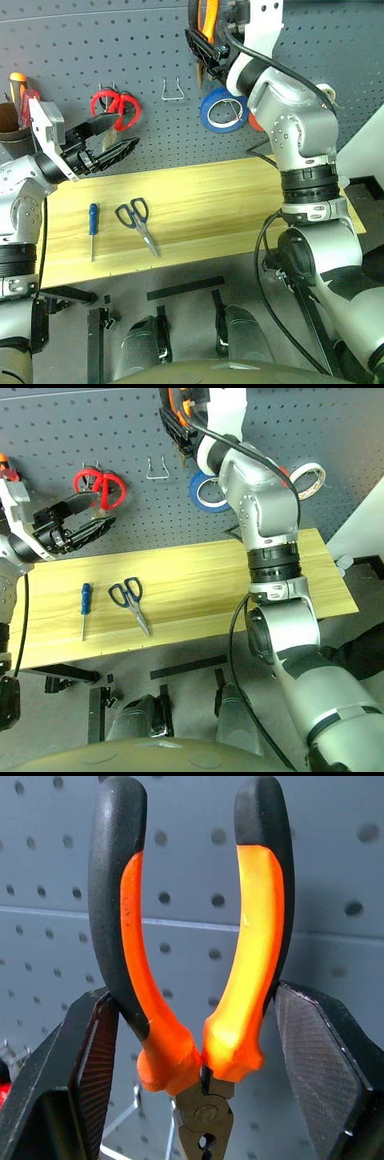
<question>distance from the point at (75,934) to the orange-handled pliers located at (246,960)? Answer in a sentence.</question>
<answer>I'd say 11.4 centimetres.</answer>
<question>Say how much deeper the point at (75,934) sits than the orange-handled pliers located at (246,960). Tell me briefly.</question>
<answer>About 8.2 centimetres.</answer>
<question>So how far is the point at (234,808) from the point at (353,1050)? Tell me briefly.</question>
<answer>Close to 6.3 centimetres.</answer>
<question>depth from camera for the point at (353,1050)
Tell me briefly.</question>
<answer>6.6 centimetres, roughly.</answer>
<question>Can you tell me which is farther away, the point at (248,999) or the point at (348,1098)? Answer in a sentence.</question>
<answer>It would be the point at (248,999).</answer>
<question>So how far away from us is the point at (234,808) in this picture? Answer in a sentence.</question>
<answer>It's about 8.1 centimetres away.</answer>
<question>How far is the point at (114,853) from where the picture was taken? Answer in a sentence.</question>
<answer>Its depth is about 6.8 centimetres.</answer>
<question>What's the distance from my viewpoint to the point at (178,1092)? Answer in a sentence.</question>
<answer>It's roughly 9.5 centimetres from the lens.</answer>
